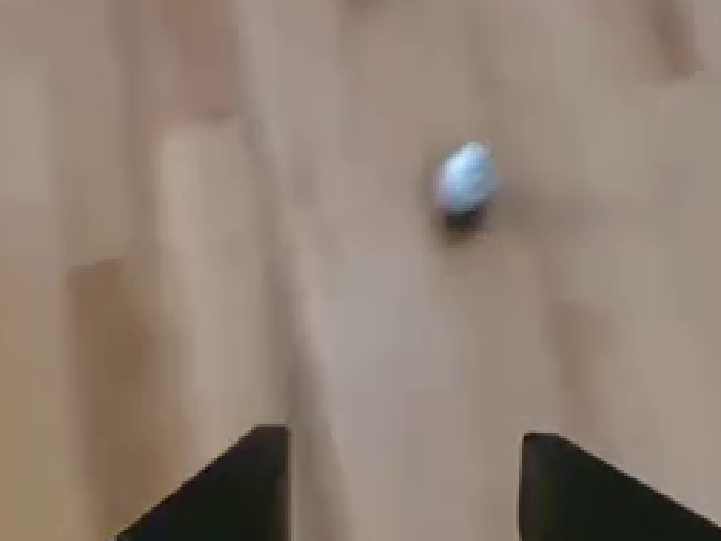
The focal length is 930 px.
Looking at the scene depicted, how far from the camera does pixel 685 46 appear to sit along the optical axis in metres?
0.383

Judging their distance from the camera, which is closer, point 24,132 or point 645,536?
point 645,536

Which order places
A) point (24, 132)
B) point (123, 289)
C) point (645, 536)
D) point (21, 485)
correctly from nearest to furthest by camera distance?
point (645, 536) → point (21, 485) → point (123, 289) → point (24, 132)

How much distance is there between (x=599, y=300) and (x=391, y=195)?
0.291 ft

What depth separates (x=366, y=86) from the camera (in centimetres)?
37.9

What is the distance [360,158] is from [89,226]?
11.0 cm

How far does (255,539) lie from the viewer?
0.272 ft

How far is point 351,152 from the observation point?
37.0cm

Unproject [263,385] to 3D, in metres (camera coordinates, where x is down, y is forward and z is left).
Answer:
(0.043, 0.338, 0.036)

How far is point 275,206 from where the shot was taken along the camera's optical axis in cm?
36.2

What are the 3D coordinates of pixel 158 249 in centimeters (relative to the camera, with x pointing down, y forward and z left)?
(-0.8, 35.7, 7.9)

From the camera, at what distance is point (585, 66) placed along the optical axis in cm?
38.1

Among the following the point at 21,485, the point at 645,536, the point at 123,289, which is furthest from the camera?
the point at 123,289

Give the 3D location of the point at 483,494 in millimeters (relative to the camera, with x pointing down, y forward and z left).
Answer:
(79, 324, -43)

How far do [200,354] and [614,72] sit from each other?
0.656 feet

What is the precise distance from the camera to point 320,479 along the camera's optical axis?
32.7 centimetres

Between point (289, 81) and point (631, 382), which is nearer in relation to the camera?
point (631, 382)

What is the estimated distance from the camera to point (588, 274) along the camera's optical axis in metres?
0.351

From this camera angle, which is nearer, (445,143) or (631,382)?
(631,382)

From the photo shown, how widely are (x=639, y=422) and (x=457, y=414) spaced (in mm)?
66

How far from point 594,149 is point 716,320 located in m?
0.081

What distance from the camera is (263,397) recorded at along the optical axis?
0.337 meters

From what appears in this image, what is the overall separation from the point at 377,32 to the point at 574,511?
327 millimetres
